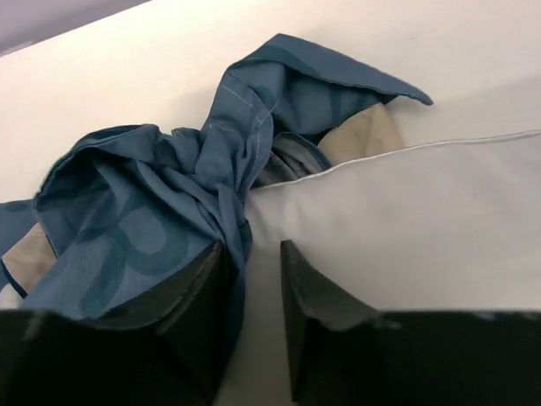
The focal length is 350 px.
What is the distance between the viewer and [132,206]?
15.1cm

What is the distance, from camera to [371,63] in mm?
284

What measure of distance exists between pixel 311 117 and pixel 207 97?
0.143m

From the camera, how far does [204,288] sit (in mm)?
95

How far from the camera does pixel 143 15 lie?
34.1 centimetres

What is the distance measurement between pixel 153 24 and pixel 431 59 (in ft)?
0.851

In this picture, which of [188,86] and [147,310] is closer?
[147,310]

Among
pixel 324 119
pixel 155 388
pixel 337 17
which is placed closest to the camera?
pixel 155 388

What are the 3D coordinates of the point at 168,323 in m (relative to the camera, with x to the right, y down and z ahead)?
(-0.019, 0.023, 0.065)

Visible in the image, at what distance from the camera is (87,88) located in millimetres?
356

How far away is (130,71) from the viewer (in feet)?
1.123

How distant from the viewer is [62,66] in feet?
1.199

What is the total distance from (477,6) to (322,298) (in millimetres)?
298

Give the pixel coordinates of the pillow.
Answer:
(408, 220)

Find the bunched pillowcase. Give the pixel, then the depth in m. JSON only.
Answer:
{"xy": [154, 210], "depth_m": 0.151}

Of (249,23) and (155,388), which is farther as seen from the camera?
(249,23)

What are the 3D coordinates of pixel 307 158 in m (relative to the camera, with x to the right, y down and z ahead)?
(0.023, -0.027, 0.211)

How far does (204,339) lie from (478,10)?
0.316 meters

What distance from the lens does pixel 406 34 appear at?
28.0cm
